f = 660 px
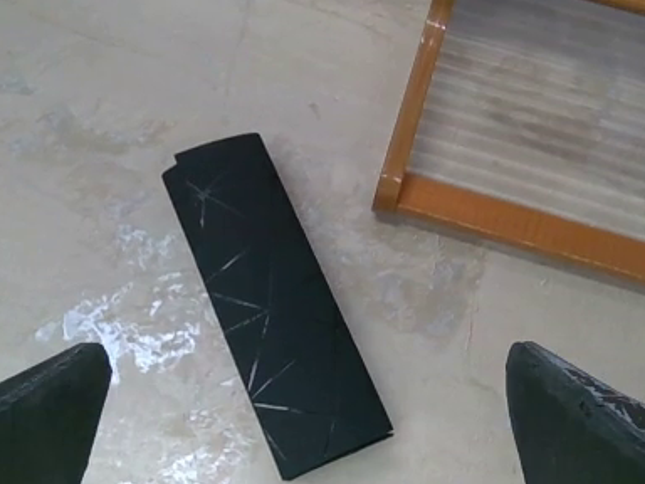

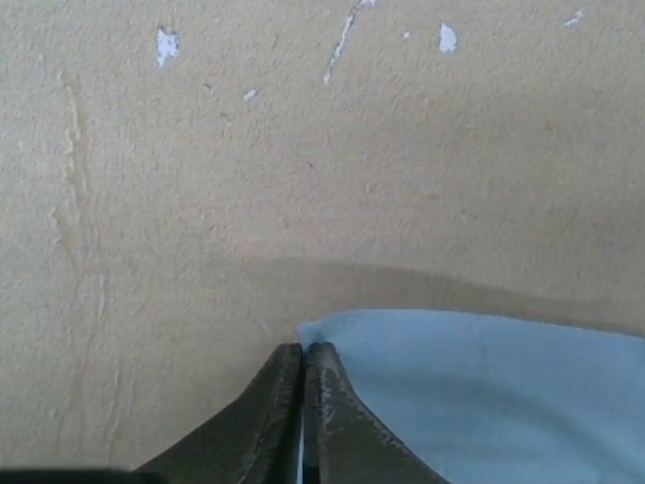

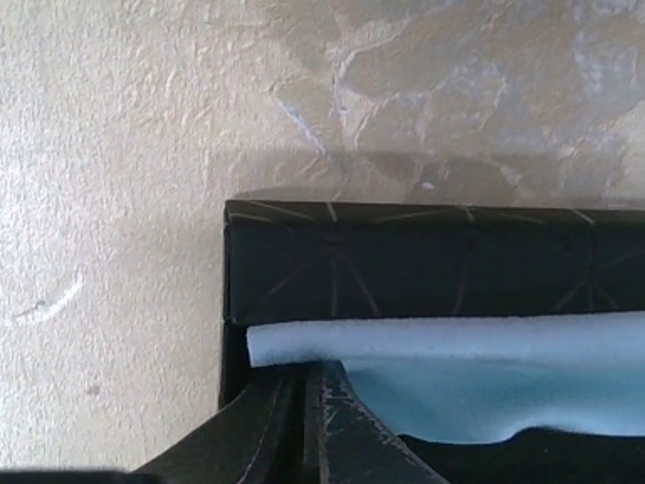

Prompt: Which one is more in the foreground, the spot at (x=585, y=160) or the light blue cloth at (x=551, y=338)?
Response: The light blue cloth at (x=551, y=338)

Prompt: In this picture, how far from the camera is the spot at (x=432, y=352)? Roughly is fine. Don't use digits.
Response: Thirteen centimetres

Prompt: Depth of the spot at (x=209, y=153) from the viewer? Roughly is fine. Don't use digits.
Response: Fourteen centimetres

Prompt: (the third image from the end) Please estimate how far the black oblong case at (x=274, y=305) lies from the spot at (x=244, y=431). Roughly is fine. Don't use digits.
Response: Seven centimetres

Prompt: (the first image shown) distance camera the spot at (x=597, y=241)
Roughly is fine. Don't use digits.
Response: Thirty-two centimetres

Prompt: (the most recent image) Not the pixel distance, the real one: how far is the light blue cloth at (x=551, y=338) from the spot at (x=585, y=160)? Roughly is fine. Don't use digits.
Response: Five centimetres

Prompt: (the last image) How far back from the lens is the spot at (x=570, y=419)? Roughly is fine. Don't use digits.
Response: Fifteen centimetres

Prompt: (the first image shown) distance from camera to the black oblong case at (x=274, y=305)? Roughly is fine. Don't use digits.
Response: Thirty centimetres

